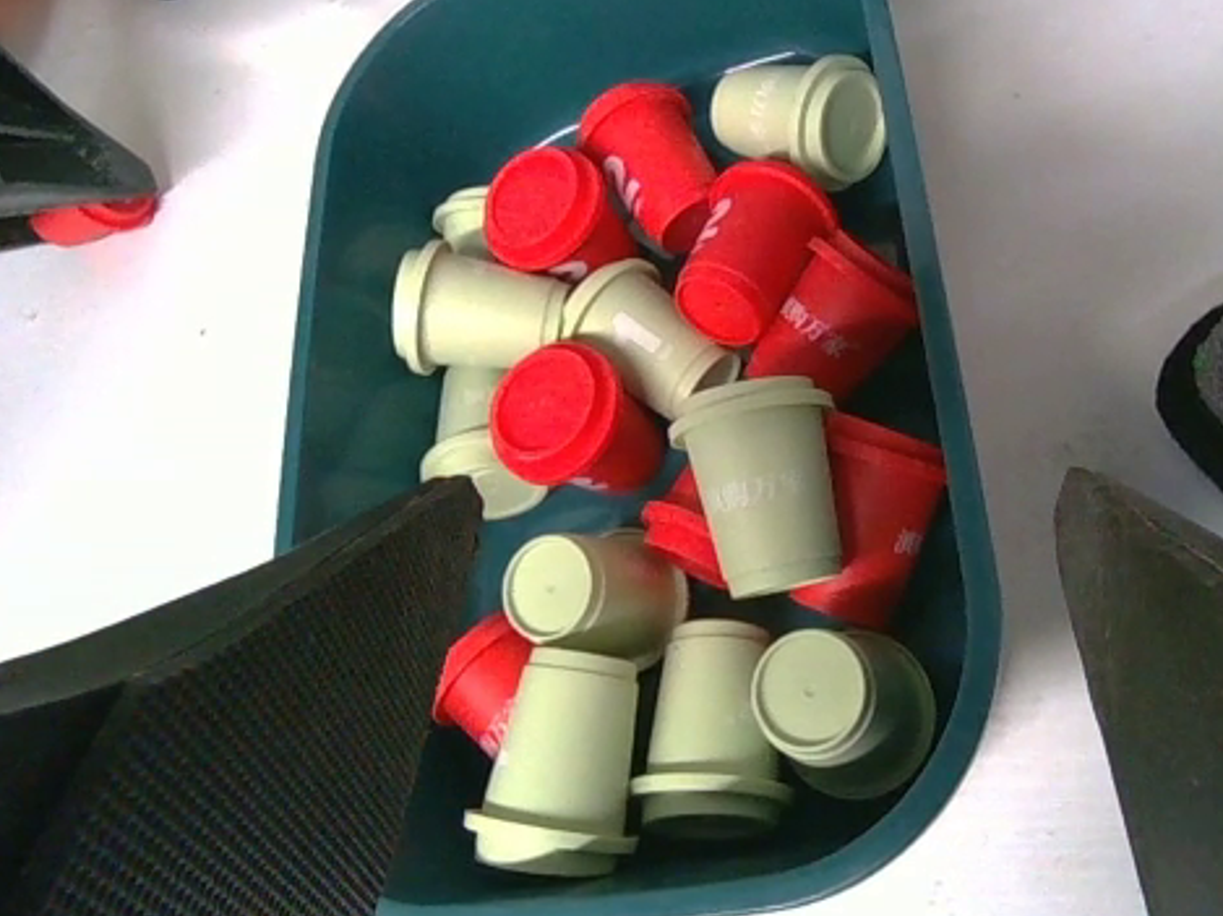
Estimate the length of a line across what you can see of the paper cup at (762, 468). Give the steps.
Real span ≈ 4.3 cm
Edges: (742, 385), (792, 588)
Span in the image = √((792 − 742)² + (588 − 385)²) = 209 px
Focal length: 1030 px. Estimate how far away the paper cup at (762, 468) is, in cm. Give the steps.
Depth = focal length × real span ÷ span in the image = 1030 × 4.3 ÷ 209 = 21.2 cm
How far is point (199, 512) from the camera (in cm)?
34.2
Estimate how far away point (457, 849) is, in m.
0.23
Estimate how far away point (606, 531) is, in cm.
28.1
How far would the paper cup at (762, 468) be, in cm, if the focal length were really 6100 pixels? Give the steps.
Depth = focal length × real span ÷ span in the image = 6100 × 4.3 ÷ 209 = 125.5 cm
